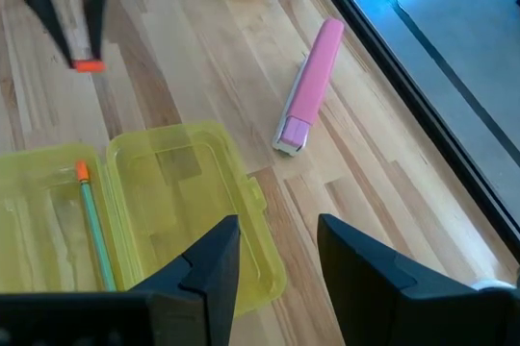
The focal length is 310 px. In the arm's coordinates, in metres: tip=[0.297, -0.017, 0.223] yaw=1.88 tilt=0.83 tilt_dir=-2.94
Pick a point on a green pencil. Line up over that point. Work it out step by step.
Green pencil: at (96, 234)
Where the gripper would land: (237, 294)
Error right in the image ≈ -0.148 m
Error up in the image ≈ 0.055 m
Image right, in the arm's axes = (cos(yaw), sin(yaw)) = (cos(1.88), sin(1.88)) = (-0.304, 0.953)
Image up, in the arm's axes = (-sin(yaw), cos(yaw)) = (-0.953, -0.304)
Move = error right * image right + error up * image up = -0.148 * (-0.304, 0.953) + 0.055 * (-0.953, -0.304) = (-0.007, -0.158) m
Goal = tip + move = (0.297, -0.017) + (-0.007, -0.158) = (0.290, -0.175) m
Distance to move = sqrt((-0.007)^2 + (-0.158)^2) = 0.158 m
Already lined up (within 0.02 m)? 0.158 >= 0.02, so no
